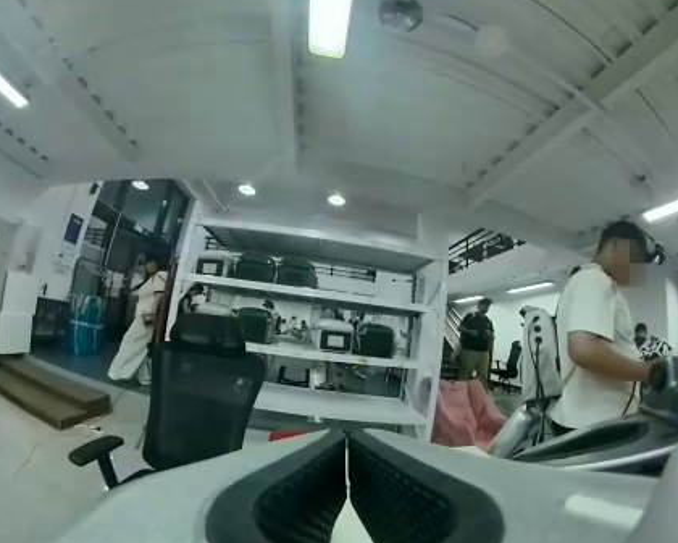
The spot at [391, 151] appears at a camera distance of 91.1 inches.
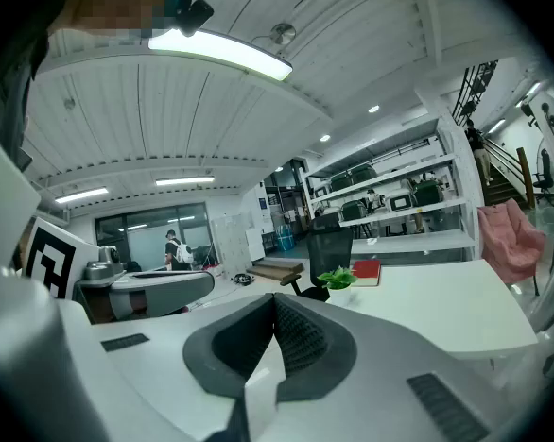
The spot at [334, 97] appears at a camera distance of 69.6 inches.
